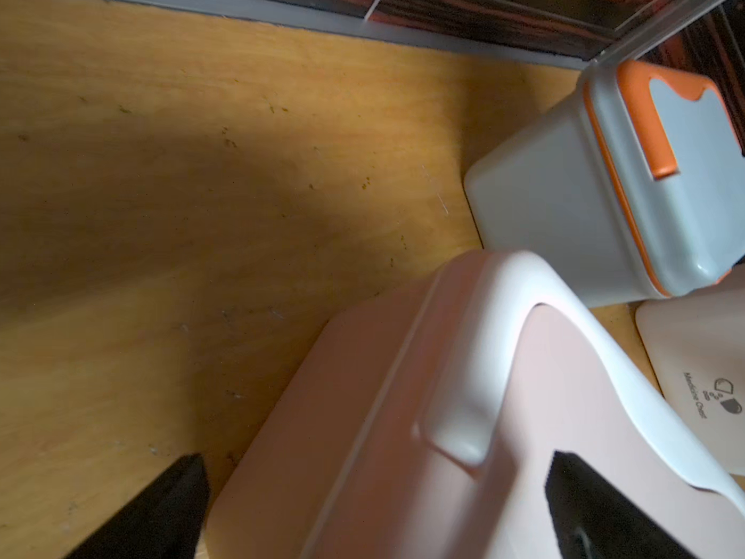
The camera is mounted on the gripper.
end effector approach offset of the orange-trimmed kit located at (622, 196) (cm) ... 17.5
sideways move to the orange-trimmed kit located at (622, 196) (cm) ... 17.0 right
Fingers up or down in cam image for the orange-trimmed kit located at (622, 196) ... up
